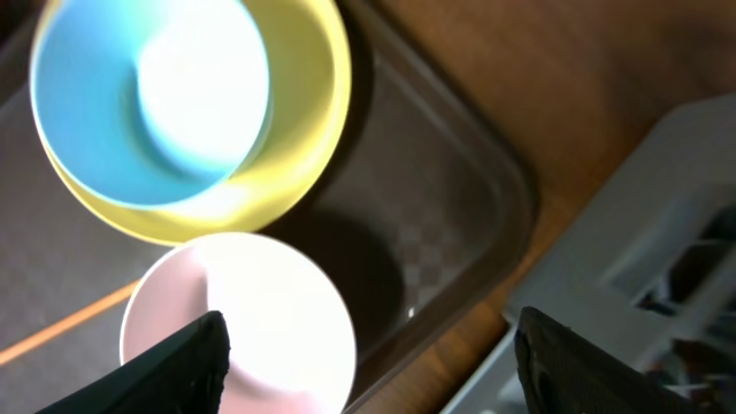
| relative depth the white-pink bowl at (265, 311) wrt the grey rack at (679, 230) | 7.6 cm |
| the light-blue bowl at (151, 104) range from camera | 22.6 cm |
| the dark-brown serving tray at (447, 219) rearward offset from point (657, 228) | 6.2 cm |
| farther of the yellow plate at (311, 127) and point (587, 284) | the yellow plate at (311, 127) |
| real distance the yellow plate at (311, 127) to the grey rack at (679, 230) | 18.3 cm |
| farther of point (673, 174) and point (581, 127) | point (581, 127) |
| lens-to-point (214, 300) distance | 23.0 cm |
